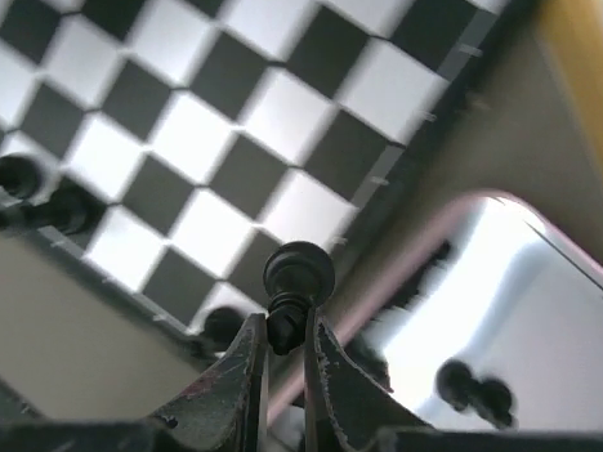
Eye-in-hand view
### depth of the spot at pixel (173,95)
26.2cm, roughly.

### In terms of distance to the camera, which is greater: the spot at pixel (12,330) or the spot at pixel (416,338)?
The spot at pixel (12,330) is farther.

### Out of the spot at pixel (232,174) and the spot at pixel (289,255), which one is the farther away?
The spot at pixel (232,174) is farther.

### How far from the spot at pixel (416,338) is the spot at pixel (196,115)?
~16.5cm

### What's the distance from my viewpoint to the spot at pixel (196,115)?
It's about 26.1cm away.

